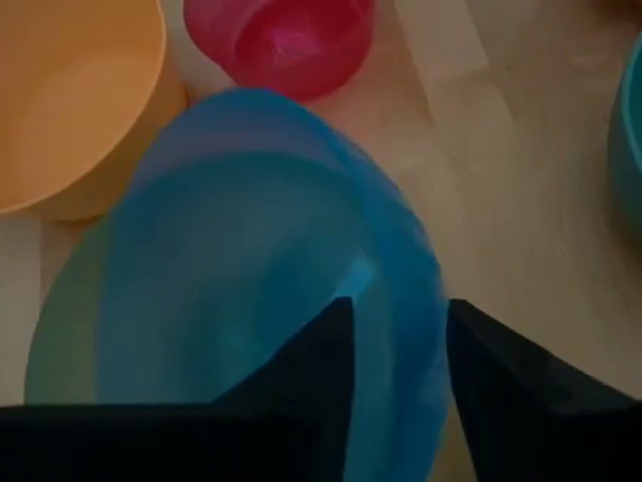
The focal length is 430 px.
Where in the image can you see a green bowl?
(55, 334)

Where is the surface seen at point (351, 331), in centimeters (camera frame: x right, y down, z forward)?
(0.6, 1.8, 8.7)

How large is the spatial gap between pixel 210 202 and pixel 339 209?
56 millimetres

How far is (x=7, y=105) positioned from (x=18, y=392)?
192 millimetres

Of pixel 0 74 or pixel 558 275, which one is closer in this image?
pixel 558 275

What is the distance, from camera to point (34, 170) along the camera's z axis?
30.8 centimetres

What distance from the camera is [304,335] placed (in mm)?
82

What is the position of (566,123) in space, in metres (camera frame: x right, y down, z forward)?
(0.140, -0.067, 0.237)

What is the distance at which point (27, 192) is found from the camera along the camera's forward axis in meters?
0.300

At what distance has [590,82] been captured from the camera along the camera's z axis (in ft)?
0.791

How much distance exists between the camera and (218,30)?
291 millimetres

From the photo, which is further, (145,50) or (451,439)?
(145,50)

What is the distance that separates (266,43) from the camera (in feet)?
0.979

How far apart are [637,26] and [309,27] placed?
204 millimetres

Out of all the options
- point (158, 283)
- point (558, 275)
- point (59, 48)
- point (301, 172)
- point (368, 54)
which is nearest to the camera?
point (301, 172)

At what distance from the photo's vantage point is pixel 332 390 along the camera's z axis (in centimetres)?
7.1

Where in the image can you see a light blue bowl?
(229,255)

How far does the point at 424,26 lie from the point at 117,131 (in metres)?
0.219

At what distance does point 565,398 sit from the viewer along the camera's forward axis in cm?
5.8
